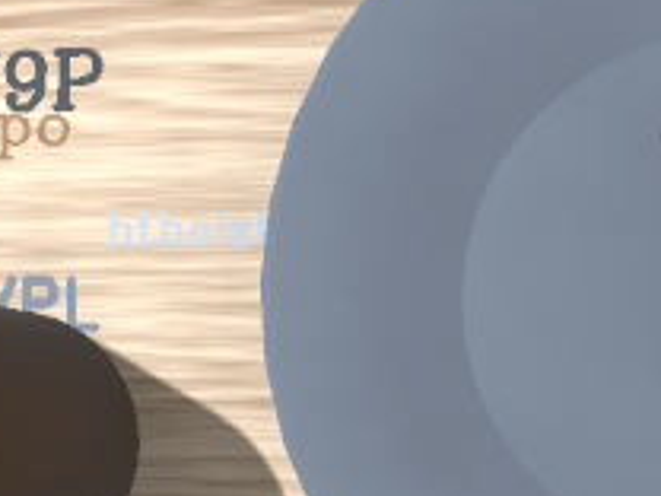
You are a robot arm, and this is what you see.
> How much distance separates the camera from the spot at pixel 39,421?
approx. 233 mm
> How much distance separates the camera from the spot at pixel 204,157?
approx. 310 mm
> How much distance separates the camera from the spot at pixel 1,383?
approx. 222 mm
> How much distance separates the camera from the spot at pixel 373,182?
approx. 289 mm
